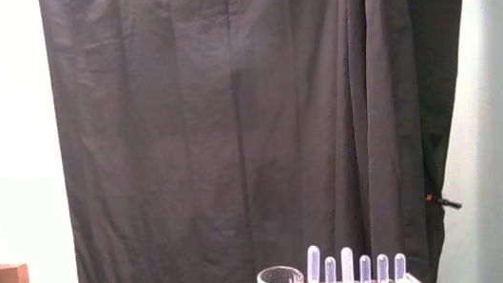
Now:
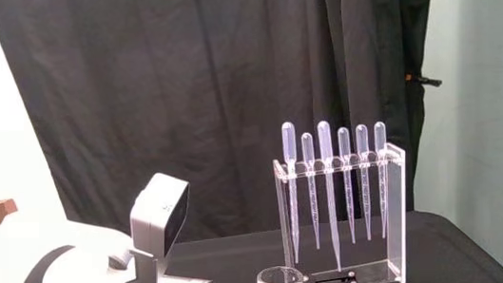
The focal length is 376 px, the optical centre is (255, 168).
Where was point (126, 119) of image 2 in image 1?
[155, 206]
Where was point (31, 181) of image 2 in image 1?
[49, 249]
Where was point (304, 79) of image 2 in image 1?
[328, 189]
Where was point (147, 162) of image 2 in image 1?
[167, 250]
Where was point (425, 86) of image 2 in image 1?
[445, 208]
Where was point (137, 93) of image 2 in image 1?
[169, 183]
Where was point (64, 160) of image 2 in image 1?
[88, 237]
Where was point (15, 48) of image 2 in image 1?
[68, 131]
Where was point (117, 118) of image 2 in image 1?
[146, 204]
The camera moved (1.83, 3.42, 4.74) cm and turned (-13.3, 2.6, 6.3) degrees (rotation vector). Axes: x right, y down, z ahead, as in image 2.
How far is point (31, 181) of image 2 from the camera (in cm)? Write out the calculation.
In image 1: (49, 249)
Lens distortion: small
Corrected for the turn = (49, 249) rotated by (13.3, -2.6, -6.3) degrees = (38, 184)
Parallax in x = 38 - 31 = 7 px, too small to triangulate
Depth ~ 253.1 cm
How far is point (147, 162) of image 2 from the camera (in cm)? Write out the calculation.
In image 1: (167, 250)
Lens distortion: small
Corrected for the turn = (167, 250) rotated by (13.3, -2.6, -6.3) degrees = (156, 172)
Parallax in y = 172 - 162 = 10 px
Pixels from centre = 172 - 168 = 4 px
Depth = (focal length * move down - pixels from centre * move ahead) / parallax = (376 * 3.42 - 4 * 4.74) / 10 = (1285.92 - 18.96) / 10 = 1266.96 / 10 = 126.7 cm
